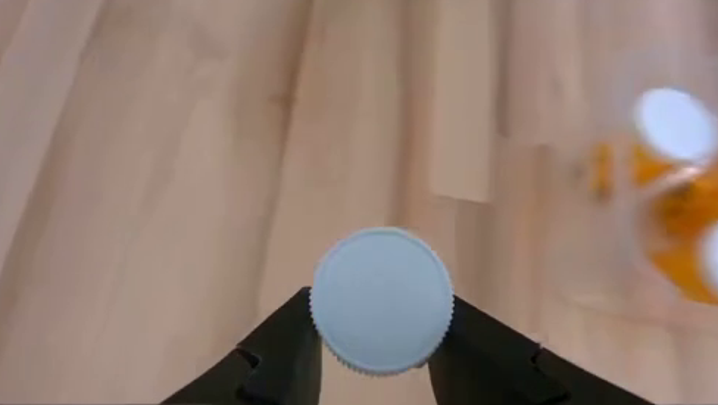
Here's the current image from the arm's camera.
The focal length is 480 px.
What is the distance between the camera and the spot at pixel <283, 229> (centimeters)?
Measured from the camera, the spot at pixel <283, 229> is 28.4 cm away.
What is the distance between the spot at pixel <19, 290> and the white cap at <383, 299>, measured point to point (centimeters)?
The segment joining the spot at pixel <19, 290> and the white cap at <383, 299> has a length of 24.7 cm.
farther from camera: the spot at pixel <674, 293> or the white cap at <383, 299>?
Of the spot at pixel <674, 293> and the white cap at <383, 299>, the one farther from the camera is the spot at pixel <674, 293>.
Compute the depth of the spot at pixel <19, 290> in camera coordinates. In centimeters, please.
The estimated depth of the spot at pixel <19, 290> from the camera is 24.5 cm.
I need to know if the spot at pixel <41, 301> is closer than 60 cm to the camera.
yep
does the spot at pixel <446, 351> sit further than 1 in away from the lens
yep
